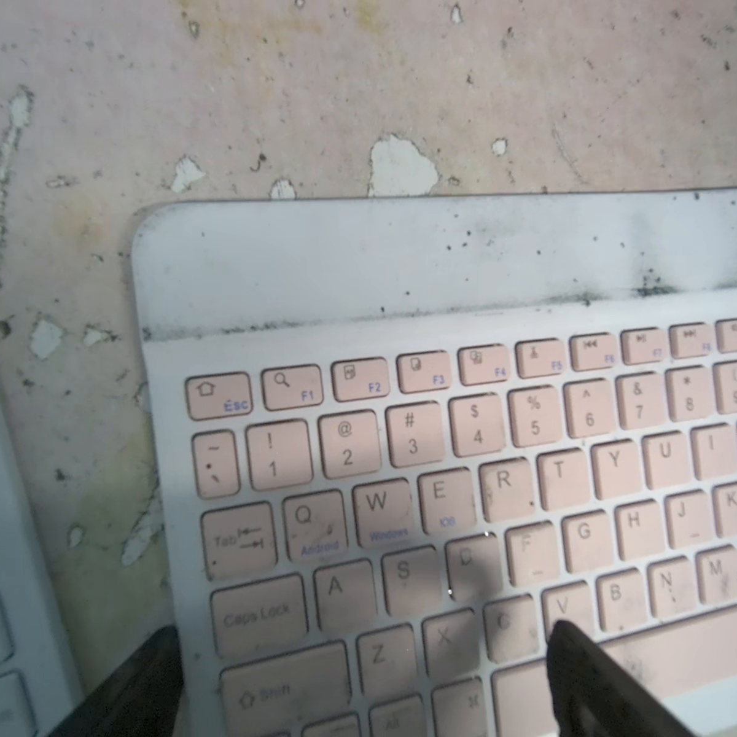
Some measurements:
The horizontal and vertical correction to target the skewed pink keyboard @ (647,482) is 8 cm right and 1 cm up.
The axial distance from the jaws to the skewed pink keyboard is 3 cm.
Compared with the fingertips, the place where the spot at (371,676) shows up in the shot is lower.
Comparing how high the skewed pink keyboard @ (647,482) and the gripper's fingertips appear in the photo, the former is higher.
